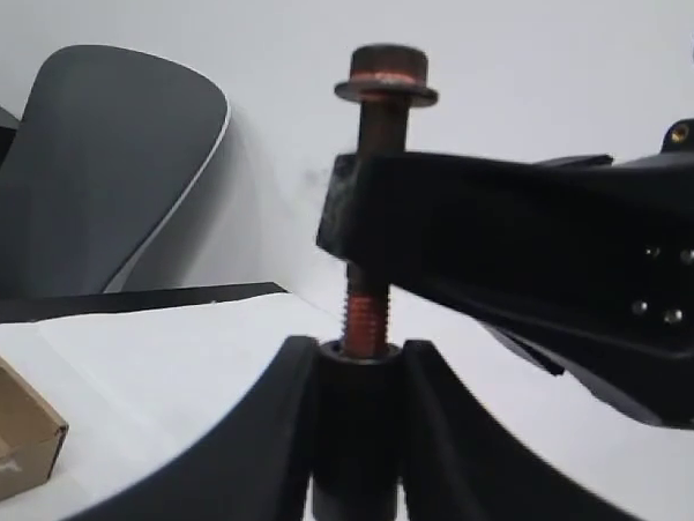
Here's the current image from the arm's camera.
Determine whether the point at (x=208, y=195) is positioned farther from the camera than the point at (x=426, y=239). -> yes
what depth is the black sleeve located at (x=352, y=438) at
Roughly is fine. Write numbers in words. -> eleven centimetres
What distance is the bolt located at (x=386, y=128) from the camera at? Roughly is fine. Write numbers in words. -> ten centimetres
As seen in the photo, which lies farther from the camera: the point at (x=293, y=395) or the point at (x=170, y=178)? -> the point at (x=170, y=178)
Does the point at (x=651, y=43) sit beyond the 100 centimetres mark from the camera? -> no
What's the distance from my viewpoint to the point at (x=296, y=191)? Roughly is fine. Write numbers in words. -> eighty-five centimetres
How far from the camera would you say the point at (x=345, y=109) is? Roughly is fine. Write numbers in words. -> seventy-nine centimetres
